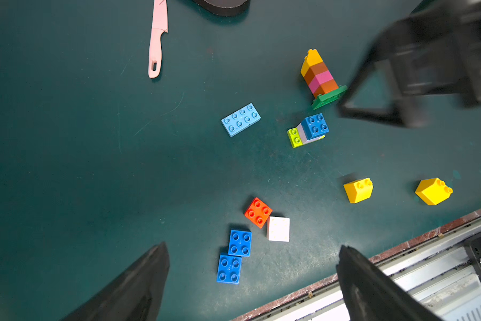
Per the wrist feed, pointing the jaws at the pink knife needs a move up.
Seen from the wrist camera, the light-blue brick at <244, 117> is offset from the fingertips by 15 millimeters left.
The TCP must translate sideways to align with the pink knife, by 178 millimeters left.
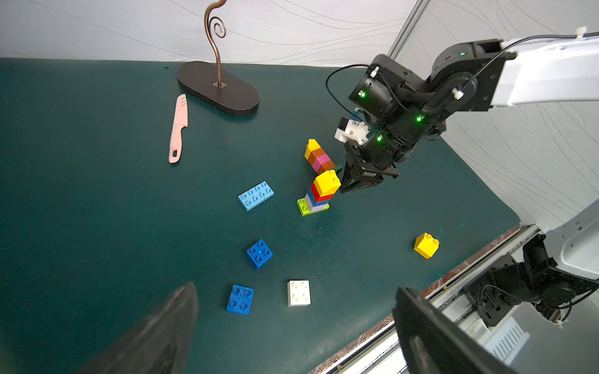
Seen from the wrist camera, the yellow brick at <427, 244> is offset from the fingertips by 268 millimeters right.
